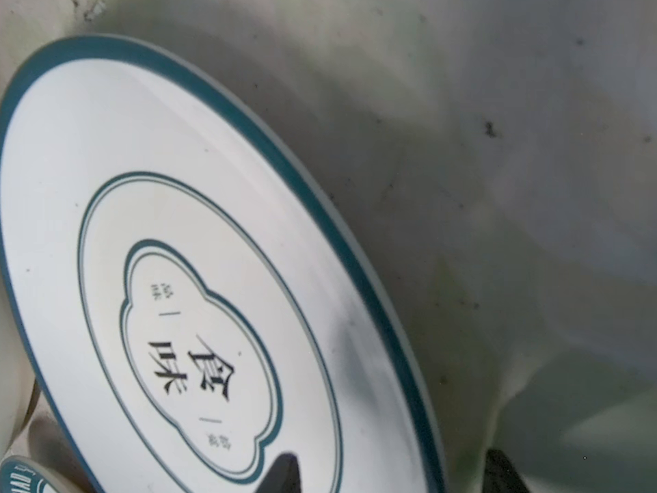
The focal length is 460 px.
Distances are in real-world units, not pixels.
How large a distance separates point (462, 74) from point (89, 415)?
203mm

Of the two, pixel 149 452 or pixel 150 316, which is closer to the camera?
pixel 150 316

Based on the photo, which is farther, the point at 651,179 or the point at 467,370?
the point at 467,370

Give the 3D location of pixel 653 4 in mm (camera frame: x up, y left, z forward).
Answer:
(31, -45, 56)

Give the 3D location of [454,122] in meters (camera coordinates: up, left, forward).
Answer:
(0.021, -0.023, 0.079)

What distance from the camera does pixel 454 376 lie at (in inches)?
3.86

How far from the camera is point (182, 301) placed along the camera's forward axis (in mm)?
149

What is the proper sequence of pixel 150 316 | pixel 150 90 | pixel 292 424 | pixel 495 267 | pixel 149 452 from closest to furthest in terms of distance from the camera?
pixel 495 267
pixel 150 90
pixel 292 424
pixel 150 316
pixel 149 452

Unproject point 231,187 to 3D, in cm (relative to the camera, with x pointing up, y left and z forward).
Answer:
(1.3, 2.2, 11.3)

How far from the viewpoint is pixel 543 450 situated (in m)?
0.090

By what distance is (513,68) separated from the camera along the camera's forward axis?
0.229ft

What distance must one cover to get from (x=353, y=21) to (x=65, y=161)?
0.109 meters

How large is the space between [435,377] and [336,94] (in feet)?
0.199

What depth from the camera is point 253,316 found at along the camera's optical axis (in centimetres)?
12.9

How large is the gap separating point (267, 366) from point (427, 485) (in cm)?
5.3

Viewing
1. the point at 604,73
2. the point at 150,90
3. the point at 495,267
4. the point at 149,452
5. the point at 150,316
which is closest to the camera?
the point at 604,73

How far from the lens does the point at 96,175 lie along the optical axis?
0.147 meters

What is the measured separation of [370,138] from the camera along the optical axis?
0.092 m

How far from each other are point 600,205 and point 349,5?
0.183ft

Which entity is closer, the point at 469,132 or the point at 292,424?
the point at 469,132

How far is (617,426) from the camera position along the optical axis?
0.259 ft

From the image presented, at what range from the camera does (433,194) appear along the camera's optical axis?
0.087m

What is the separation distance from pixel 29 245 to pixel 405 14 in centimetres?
16.6
